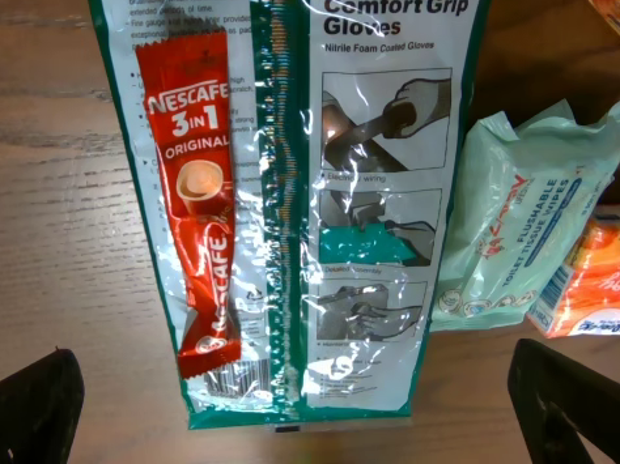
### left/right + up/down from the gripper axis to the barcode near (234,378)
left by 29 mm, then down by 102 mm

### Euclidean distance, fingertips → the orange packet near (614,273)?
199 mm

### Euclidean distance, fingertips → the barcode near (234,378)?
150 mm

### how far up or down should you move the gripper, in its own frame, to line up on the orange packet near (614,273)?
down by 37 mm

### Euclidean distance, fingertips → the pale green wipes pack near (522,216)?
138 mm

